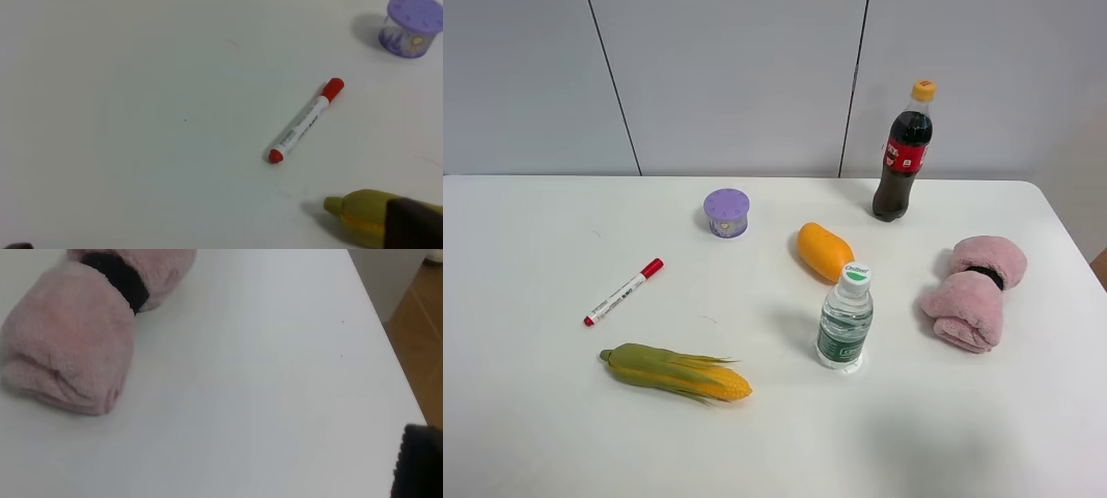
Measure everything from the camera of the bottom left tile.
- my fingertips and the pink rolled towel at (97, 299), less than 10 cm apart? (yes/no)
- no
